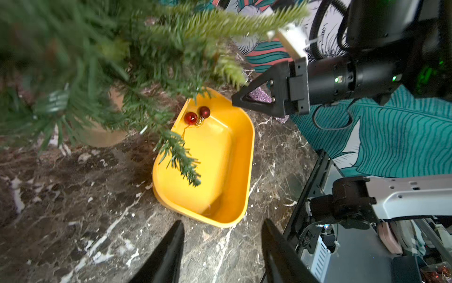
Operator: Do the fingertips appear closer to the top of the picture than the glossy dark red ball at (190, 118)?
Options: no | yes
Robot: no
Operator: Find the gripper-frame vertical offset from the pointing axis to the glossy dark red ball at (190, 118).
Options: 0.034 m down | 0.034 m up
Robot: 0.034 m down
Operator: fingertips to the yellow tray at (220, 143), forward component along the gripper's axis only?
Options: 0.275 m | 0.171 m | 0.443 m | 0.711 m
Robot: 0.275 m
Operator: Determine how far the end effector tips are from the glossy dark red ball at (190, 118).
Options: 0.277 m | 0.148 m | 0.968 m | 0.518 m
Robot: 0.277 m
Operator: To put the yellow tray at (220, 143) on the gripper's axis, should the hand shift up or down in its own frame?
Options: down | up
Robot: down
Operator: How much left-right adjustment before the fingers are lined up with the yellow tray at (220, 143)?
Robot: 0.004 m to the left
